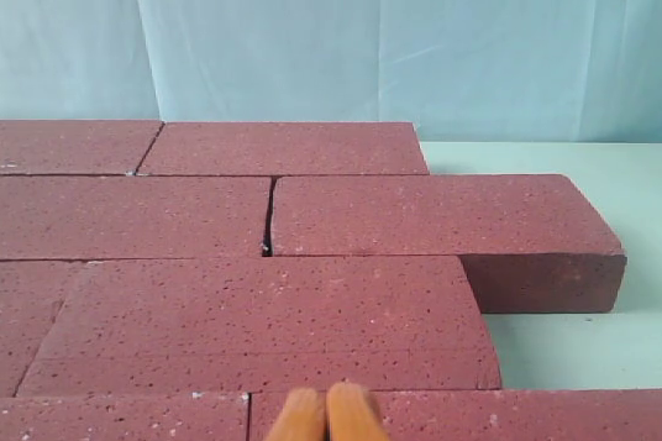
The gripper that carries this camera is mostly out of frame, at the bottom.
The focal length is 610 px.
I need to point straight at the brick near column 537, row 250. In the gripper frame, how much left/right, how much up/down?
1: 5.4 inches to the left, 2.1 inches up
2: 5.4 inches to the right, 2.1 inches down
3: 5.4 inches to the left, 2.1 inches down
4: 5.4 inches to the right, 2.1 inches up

2: 5.4 inches to the right, 2.1 inches down

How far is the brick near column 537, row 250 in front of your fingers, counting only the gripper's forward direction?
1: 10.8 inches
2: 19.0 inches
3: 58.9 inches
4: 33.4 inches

1: 10.8 inches

